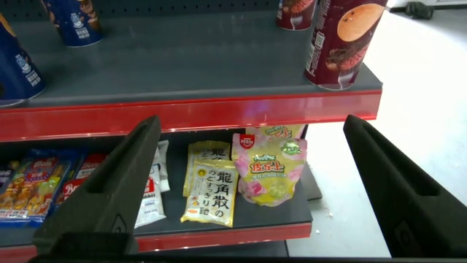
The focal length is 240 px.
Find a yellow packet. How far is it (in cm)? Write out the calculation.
Pixel: (211, 198)
Edges: (206, 222), (214, 160)
Size in pixels = √((214 − 206)² + (222 − 160)²) = 63 px
Real size ≈ 18.4 cm
Depth = focal length × real size / size in pixels = 240 × 18.4 / 63 = 70.1 cm
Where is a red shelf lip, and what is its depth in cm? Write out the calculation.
Pixel: (99, 120)
Edges: (189, 99), (191, 130)
Size in pixels = √((191 − 189)² + (130 − 99)²) = 31 px
Real size ≈ 4.1 cm
Depth = focal length × real size / size in pixels = 240 × 4.1 / 31 = 31.7 cm
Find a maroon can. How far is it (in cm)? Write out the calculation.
Pixel: (347, 21)
Edges: (314, 30), (367, 48)
Size in pixels = √((367 − 314)² + (48 − 30)²) = 56 px
Real size ≈ 6.5 cm
Depth = focal length × real size / size in pixels = 240 × 6.5 / 56 = 27.9 cm
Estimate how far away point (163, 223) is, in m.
0.626
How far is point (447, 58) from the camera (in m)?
2.037
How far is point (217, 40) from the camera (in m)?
0.420
